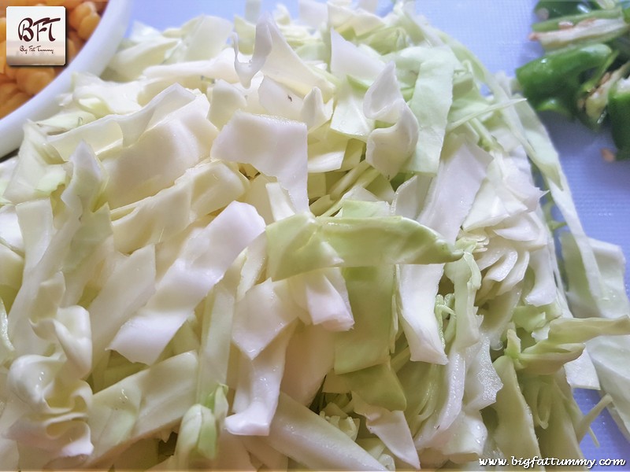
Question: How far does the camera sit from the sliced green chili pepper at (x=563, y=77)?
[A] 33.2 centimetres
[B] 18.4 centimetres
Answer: B

